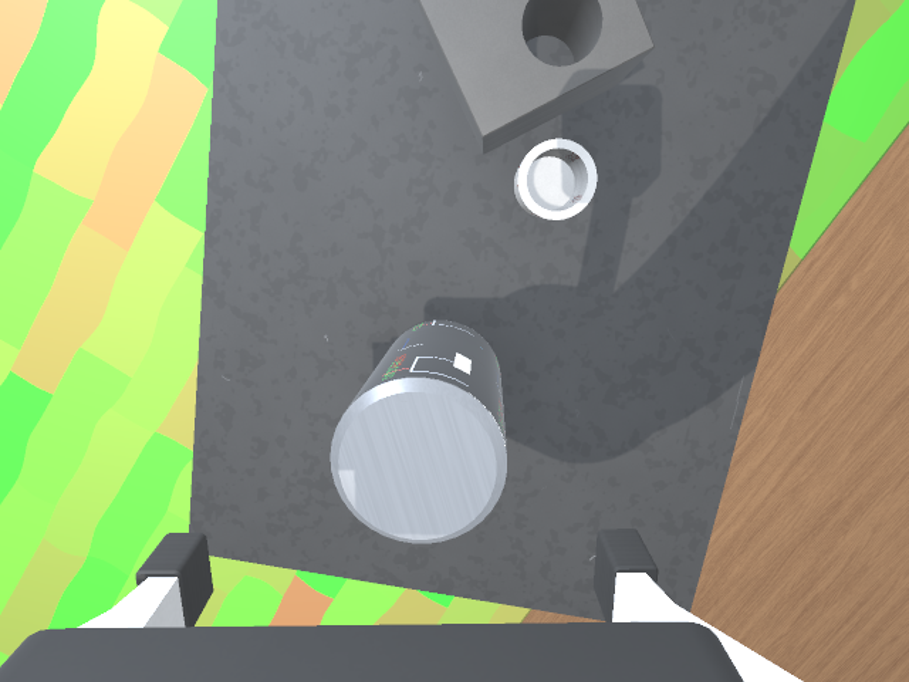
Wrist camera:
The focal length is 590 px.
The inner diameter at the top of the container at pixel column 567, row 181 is 27mm.
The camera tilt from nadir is 13°.
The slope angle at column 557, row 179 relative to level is 0°.
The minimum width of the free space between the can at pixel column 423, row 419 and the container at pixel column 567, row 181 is 68mm.
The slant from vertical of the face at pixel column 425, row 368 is 0°.
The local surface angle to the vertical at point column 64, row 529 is 90°.
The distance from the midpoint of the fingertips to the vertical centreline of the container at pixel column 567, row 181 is 104mm.
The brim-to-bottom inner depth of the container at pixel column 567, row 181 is 39mm.
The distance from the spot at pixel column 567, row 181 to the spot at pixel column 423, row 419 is 156mm.
